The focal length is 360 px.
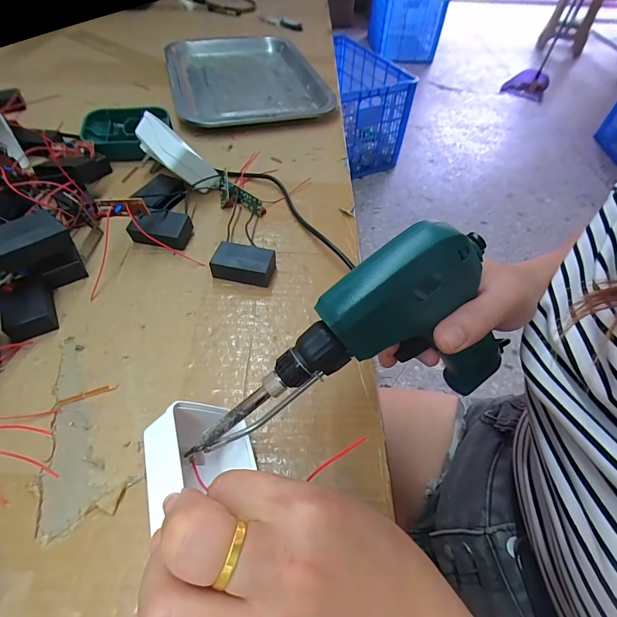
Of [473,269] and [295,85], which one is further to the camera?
[295,85]

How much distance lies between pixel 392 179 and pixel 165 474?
6.529 feet

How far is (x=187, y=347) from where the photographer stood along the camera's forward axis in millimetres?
259

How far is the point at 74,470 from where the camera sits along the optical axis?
20.6 centimetres

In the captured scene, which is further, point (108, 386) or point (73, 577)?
point (108, 386)

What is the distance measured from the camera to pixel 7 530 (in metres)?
0.186

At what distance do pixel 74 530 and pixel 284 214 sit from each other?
0.288 metres

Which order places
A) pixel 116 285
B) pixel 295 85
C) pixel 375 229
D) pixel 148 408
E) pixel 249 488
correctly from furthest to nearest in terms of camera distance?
1. pixel 375 229
2. pixel 295 85
3. pixel 116 285
4. pixel 148 408
5. pixel 249 488

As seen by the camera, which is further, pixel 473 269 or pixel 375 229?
pixel 375 229

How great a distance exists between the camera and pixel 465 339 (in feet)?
0.647

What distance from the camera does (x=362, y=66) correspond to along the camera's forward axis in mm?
2038

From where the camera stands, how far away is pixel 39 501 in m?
0.195

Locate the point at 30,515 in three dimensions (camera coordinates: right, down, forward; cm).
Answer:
(-14.9, 11.1, 19.1)

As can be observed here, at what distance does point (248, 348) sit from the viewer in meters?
0.260

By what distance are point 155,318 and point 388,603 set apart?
9.07 inches

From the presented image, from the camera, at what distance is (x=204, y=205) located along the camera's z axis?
0.360 metres

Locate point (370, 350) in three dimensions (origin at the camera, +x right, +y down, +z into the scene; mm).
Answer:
(33, 23, 192)

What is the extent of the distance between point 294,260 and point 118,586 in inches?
9.56

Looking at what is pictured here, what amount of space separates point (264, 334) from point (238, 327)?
0.069ft

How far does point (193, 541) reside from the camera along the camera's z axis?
0.335 feet

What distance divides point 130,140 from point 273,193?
0.169 meters

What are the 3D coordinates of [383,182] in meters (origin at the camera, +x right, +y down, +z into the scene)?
(0.399, -0.668, 1.889)

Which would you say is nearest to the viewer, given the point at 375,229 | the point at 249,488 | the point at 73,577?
the point at 249,488
